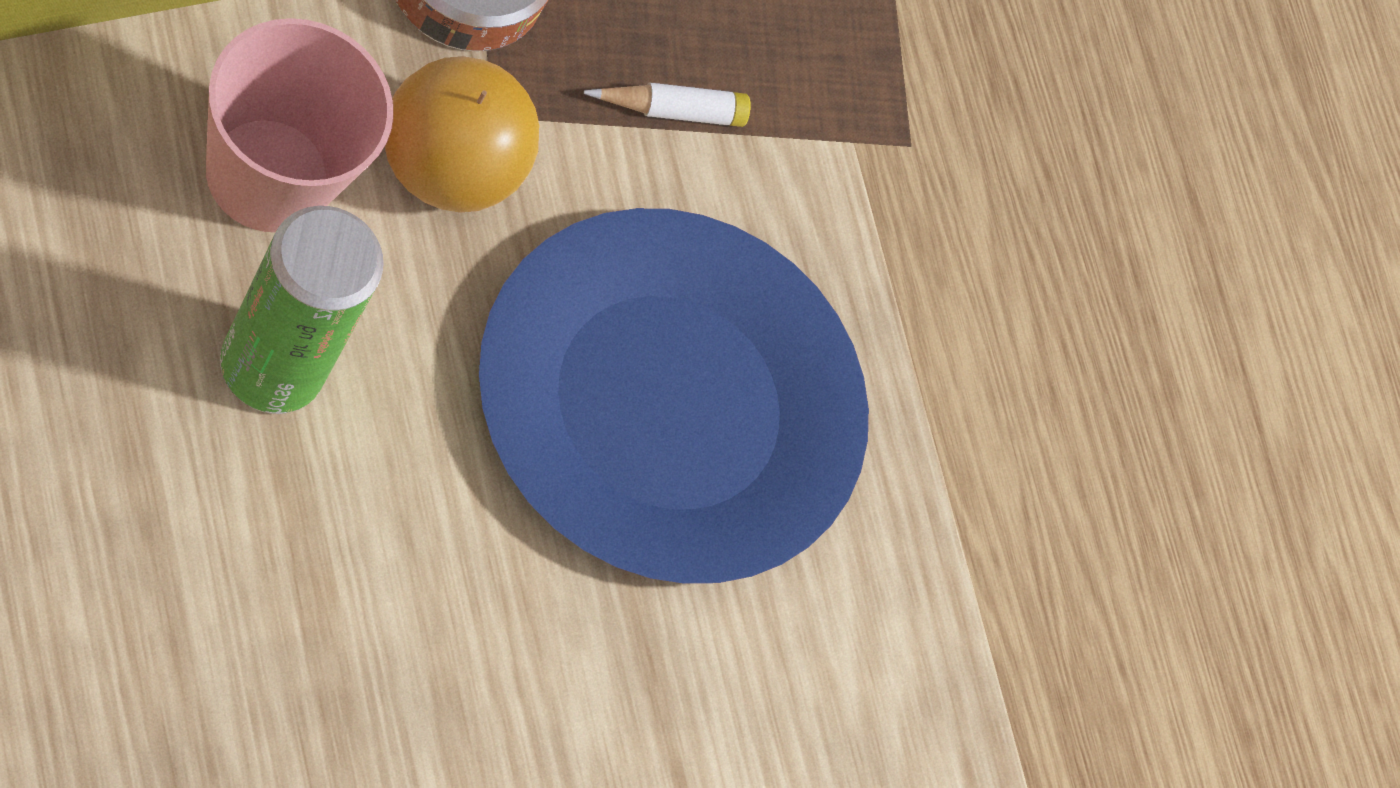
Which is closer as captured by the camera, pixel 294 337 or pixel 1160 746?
pixel 294 337

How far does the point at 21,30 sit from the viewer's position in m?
1.90

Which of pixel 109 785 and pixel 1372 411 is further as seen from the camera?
pixel 1372 411

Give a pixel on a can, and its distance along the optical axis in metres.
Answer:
(301, 309), 1.754 metres

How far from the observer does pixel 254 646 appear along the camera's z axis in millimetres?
1815

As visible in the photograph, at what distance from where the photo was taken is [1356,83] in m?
3.31

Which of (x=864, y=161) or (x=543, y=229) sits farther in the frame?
(x=864, y=161)

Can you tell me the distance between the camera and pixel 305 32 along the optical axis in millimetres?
1865

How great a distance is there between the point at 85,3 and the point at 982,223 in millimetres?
1357

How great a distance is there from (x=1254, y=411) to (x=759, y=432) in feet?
4.21

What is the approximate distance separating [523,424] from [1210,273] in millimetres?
1401

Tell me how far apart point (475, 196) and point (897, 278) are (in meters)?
1.23

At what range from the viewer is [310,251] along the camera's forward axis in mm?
1754

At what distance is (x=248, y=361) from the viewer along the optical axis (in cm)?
182.3

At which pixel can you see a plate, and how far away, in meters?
(674,395), 1.931 meters

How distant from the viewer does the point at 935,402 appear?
10.034ft

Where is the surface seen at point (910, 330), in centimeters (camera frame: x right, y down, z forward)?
(17.0, -5.1, 307.8)

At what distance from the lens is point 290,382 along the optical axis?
1826 millimetres

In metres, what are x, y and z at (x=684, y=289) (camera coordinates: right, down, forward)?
(-0.008, -0.054, 1.954)
